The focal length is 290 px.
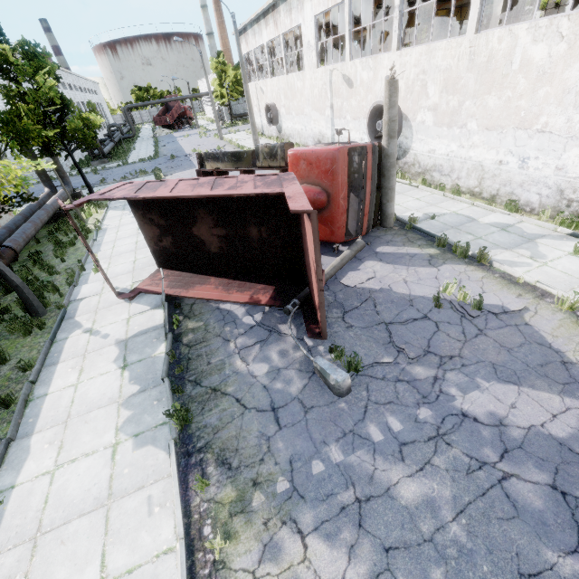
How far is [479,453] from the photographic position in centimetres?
439

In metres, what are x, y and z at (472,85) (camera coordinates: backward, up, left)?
(-10.70, 7.54, -6.77)

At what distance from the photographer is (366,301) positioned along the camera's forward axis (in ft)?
24.4

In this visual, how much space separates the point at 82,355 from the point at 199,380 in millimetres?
3551

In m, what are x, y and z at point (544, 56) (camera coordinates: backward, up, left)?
(-8.57, 6.90, -7.54)

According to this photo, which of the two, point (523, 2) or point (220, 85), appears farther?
point (220, 85)

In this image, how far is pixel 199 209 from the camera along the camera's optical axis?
8359mm

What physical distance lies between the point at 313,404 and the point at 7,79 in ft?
75.5

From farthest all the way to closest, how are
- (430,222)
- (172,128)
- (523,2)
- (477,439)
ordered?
(172,128) > (523,2) > (430,222) > (477,439)

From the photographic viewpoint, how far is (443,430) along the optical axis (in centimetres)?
473

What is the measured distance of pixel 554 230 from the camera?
30.1 ft

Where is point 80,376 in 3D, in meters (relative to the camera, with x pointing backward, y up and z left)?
(-6.79, -2.05, 4.91)

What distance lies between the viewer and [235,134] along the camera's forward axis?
1581 inches

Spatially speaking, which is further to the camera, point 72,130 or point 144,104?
point 144,104

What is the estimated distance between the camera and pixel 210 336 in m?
7.30

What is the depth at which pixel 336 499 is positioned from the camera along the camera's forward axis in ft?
13.6

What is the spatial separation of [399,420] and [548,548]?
2.11 m

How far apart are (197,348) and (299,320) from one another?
2591 mm

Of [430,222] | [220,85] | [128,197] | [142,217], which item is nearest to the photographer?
[128,197]

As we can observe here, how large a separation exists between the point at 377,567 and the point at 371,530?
360mm

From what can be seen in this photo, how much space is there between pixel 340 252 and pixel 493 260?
14.3 feet

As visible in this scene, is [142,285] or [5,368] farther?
[142,285]

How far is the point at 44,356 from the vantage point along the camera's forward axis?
7441mm
